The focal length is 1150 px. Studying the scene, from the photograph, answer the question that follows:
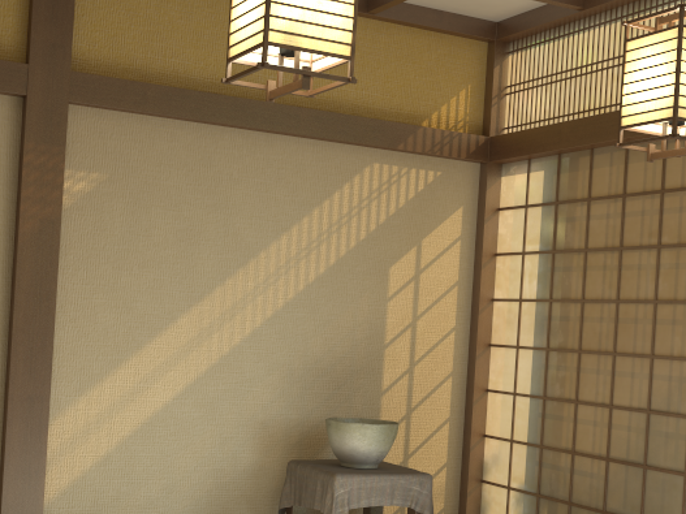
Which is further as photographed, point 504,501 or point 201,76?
point 504,501

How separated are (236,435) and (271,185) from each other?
127 cm

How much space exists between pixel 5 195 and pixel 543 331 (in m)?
2.74

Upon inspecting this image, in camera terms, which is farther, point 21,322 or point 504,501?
point 504,501

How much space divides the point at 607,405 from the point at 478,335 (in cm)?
105

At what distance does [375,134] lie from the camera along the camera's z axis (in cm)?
606

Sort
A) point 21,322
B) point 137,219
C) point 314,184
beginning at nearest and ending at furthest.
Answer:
point 21,322
point 137,219
point 314,184

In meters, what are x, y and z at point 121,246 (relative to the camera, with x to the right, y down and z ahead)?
(-1.05, -0.05, 5.49)

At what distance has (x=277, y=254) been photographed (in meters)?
5.86

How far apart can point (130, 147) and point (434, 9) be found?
184cm

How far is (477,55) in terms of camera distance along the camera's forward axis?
645 centimetres

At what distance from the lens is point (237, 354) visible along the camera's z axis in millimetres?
5740

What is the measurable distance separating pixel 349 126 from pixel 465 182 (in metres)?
0.80

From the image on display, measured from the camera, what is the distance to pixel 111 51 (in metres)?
5.49

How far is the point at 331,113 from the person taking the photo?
19.5ft

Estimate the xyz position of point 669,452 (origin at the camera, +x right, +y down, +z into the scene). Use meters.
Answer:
(1.44, 0.86, 5.06)

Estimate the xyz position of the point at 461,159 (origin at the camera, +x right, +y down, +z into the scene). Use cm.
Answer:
(64, -53, 633)

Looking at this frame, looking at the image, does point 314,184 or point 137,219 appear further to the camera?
point 314,184

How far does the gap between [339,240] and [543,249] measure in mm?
1061

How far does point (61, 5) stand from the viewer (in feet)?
17.4

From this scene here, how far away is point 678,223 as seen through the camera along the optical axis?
5.16 m

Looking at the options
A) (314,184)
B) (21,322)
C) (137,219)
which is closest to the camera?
(21,322)

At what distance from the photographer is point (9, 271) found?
17.2 ft
